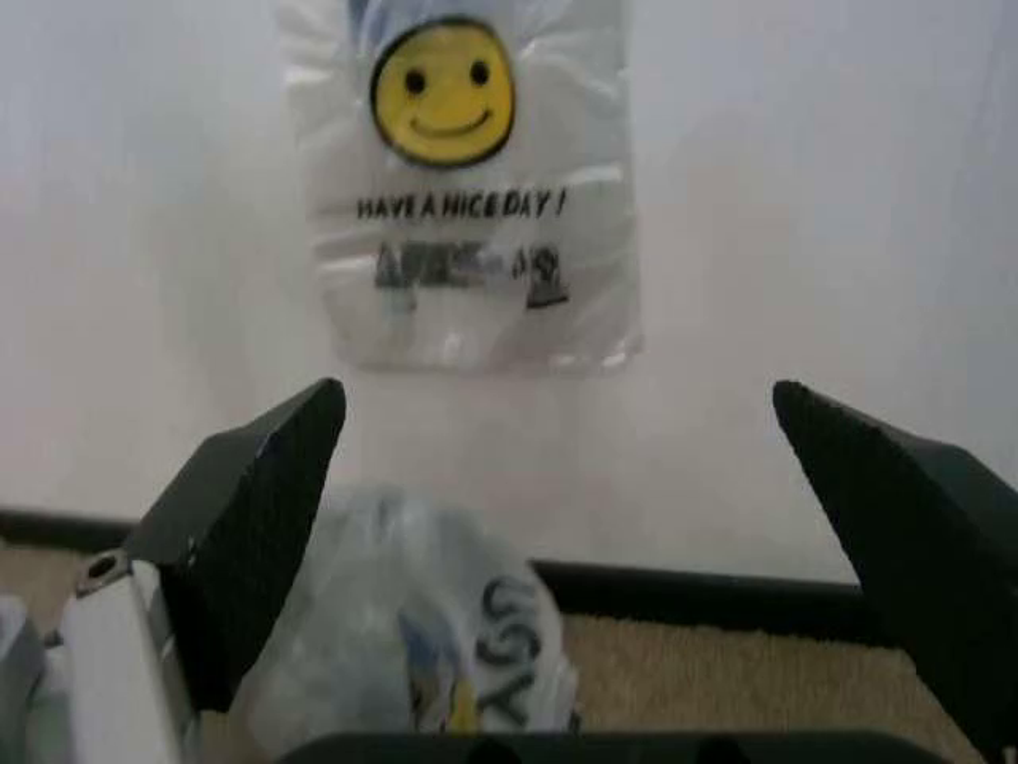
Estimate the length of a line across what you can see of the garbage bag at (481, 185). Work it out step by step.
Real size ≈ 29.9 cm
Edges: (303, 194), (632, 178)
Apparent size = √((632 - 303)² + (194 - 178)²) = 329 px
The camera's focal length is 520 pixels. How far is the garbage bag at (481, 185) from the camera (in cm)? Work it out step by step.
Depth = focal length · real size / apparent size = 520 · 29.9 / 329 = 47.3 cm
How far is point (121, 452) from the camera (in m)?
0.672
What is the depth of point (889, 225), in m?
0.383
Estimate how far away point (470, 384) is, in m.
0.513
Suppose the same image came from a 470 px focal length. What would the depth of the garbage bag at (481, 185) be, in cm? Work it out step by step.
Depth = focal length · real size / apparent size = 470 · 29.9 / 329 = 42.7 cm
